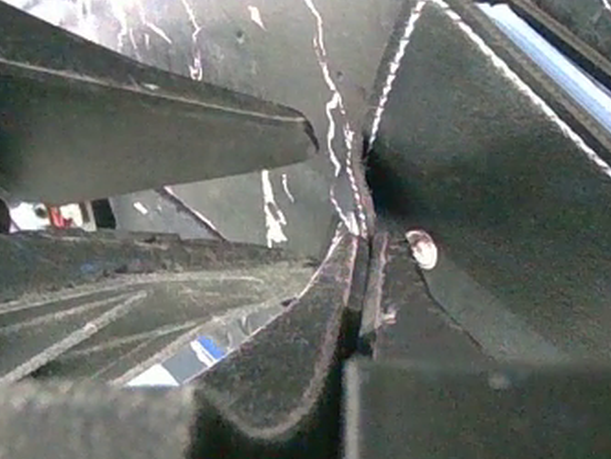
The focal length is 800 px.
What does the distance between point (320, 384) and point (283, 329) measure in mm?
19

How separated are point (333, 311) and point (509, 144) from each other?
0.042 meters

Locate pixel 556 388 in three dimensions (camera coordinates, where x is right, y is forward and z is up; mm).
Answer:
(11, 33, -7)

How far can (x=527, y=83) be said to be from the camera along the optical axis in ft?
0.394

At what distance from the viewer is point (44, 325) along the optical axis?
160 millimetres

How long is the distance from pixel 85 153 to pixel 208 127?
0.028 meters

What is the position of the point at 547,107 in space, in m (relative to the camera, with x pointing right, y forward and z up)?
(0.037, 0.118, 0.019)

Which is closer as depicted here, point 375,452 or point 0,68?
point 375,452

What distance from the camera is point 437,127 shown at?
0.450ft

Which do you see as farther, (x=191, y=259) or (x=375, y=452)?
(x=191, y=259)

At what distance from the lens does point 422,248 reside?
15.1 cm

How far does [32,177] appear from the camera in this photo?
0.188 metres

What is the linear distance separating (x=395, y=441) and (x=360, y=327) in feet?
0.225

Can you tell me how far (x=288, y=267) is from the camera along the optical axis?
0.168m

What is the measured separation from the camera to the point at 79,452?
0.113ft

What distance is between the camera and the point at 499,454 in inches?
1.26

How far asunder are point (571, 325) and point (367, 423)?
107 millimetres

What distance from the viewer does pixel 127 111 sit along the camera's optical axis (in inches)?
6.59

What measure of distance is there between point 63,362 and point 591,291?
0.111 meters

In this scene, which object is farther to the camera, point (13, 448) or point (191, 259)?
point (191, 259)

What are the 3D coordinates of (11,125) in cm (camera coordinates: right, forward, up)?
(-5.9, 16.9, 2.1)
